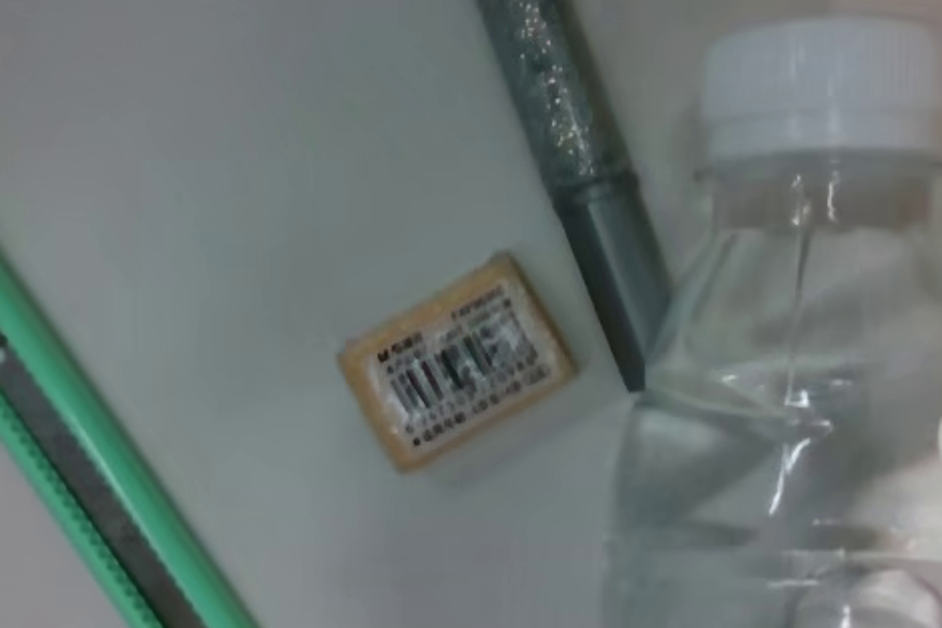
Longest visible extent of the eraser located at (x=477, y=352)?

32 mm

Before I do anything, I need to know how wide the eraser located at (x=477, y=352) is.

22 mm

